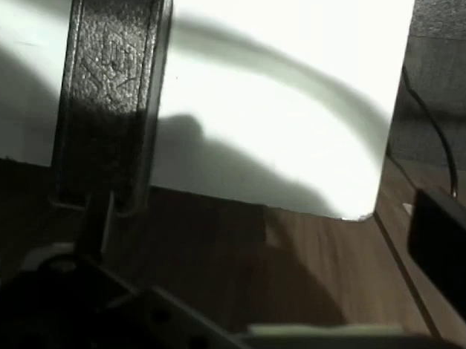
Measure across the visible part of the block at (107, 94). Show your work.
Actual size ~ 5.5 cm
Edges: (61, 89), (158, 101)
Apparent size = sqrt((158 - 61)**2 + (101 - 89)**2) = 98 px
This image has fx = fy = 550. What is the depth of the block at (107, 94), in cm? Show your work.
Distance = focal length * actual size / apparent size = 550 * 5.5 / 98 = 30.9 cm
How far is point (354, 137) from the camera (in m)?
0.30
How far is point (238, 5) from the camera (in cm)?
30.4
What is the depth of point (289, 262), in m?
0.65
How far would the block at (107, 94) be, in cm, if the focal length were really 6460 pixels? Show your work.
Distance = focal length * actual size / apparent size = 6460 * 5.5 / 98 = 362.6 cm
